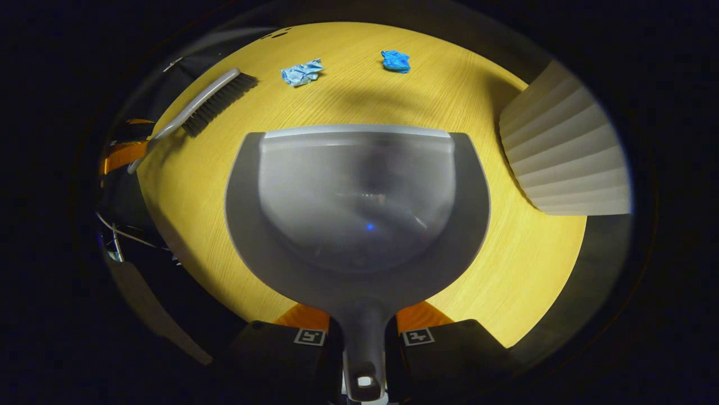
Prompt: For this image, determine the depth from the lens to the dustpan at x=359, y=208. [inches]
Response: approx. 6.1 inches

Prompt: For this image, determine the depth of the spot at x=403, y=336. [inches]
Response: approx. 2.4 inches

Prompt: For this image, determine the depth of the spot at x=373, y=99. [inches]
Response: approx. 6.8 inches

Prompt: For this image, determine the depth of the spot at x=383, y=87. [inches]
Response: approx. 6.9 inches

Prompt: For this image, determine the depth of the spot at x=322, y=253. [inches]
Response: approx. 5.9 inches

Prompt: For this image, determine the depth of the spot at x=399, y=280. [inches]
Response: approx. 5.0 inches

